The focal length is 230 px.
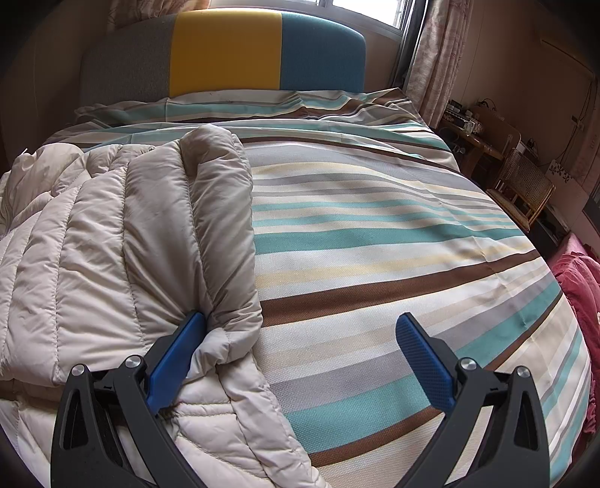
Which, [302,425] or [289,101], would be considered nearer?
[302,425]

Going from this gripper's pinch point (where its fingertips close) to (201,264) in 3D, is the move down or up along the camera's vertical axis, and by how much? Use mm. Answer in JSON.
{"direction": "up", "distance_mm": 31}

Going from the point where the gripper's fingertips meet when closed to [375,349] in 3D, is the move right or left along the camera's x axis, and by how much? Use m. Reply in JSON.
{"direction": "right", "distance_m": 0.041}

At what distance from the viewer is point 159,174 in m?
0.121

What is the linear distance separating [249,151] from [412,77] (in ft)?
4.012

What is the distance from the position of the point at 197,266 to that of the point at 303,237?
7.7 centimetres

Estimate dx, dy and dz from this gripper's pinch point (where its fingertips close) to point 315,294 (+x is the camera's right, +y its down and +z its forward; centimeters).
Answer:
(0.9, -1.3, 0.2)

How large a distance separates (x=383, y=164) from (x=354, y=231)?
0.155 metres

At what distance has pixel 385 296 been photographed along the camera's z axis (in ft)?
0.454

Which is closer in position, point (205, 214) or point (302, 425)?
point (302, 425)

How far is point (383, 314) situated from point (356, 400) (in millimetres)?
55

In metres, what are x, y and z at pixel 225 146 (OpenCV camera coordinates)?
(-0.046, -0.066, 0.131)

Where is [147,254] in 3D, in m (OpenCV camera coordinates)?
(-0.079, 0.001, 0.104)

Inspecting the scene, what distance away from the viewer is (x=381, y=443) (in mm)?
79

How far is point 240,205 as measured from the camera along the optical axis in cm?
11.6

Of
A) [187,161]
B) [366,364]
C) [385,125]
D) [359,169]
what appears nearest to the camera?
[366,364]

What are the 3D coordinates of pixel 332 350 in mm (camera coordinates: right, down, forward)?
(18, 50, 111)

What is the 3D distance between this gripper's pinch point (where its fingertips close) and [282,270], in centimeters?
2.9

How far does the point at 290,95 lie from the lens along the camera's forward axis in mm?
657

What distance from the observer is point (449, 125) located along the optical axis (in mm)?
1016

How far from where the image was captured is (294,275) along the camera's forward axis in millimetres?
136

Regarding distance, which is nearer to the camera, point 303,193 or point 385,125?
point 303,193

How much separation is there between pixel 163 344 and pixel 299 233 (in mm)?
113

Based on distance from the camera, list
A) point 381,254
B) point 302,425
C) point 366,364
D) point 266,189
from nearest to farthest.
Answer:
point 302,425
point 366,364
point 381,254
point 266,189

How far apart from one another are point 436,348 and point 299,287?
3.20 inches

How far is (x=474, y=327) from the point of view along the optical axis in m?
0.128

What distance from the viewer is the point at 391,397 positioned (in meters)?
0.097
